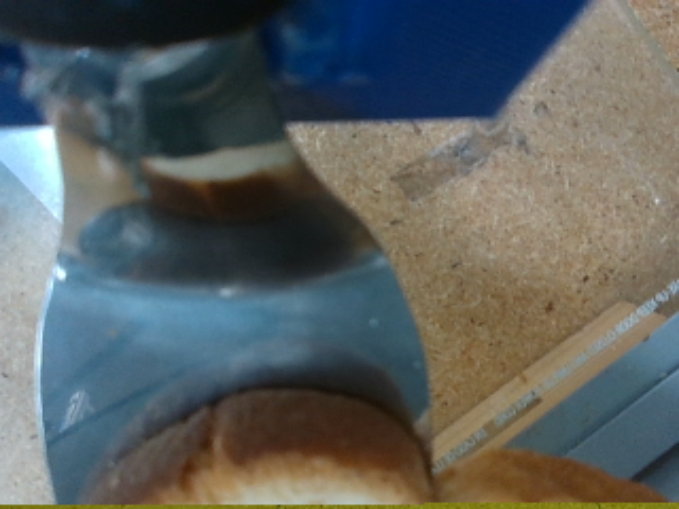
Range to point [465, 160] (millimeters)?

210

So how far away from us is point [618, 230] in this picture (millimeters)?

216

camera to point [633, 266] distance pls
(in millimeters)

218

I'm checking: point [618, 261] further than 88 mm from the camera? Write 1 for yes and 0 for no.

1

